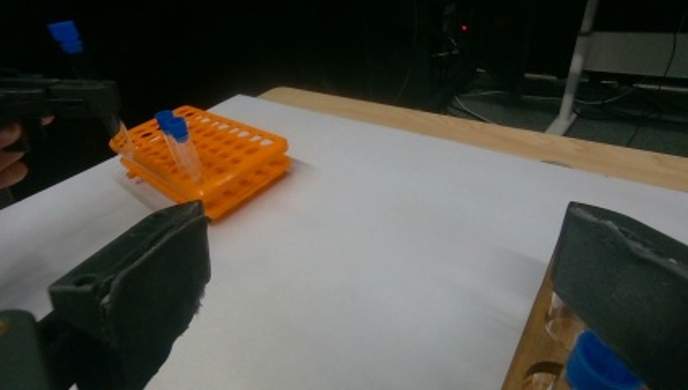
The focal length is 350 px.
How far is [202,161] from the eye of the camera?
38.8 centimetres

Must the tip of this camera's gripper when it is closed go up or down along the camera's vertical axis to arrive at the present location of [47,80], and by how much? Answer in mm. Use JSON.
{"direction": "up", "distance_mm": 99}

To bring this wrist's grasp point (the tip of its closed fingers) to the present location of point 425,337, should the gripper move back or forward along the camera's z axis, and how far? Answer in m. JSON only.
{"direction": "forward", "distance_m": 0.128}

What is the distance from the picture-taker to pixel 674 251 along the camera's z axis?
0.206 feet

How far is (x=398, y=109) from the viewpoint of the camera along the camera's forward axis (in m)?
0.57

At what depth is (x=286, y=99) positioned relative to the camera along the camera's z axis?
674mm

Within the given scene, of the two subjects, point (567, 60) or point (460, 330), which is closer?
point (460, 330)

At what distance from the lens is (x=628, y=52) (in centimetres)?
131.0

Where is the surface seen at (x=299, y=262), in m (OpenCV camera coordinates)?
(-0.039, 0.060, 0.313)

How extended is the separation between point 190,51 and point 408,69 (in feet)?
2.92

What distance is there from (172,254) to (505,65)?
1867 millimetres

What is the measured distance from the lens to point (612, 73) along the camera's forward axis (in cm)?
172.3

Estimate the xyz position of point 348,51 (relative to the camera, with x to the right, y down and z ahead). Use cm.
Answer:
(2.2, -65.2, 160.5)

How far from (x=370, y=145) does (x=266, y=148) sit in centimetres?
13.6

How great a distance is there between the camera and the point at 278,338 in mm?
255

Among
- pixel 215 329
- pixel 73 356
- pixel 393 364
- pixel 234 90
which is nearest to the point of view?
pixel 73 356

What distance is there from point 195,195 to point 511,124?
1.64 meters

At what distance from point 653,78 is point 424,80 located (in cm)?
106.8

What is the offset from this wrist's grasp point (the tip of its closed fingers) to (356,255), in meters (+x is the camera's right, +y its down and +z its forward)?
(0.002, 0.047, 0.196)

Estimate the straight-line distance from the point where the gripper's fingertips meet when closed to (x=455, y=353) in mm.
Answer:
164

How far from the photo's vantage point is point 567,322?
0.14 meters

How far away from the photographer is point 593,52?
1379 millimetres

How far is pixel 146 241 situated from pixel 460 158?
38.0 centimetres

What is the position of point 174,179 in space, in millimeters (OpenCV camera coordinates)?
(-176, -15, 366)

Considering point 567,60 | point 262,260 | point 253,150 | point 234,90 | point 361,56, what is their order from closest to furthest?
point 262,260 → point 253,150 → point 234,90 → point 361,56 → point 567,60

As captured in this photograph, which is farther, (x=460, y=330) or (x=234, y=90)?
(x=234, y=90)

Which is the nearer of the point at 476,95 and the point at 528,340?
the point at 528,340
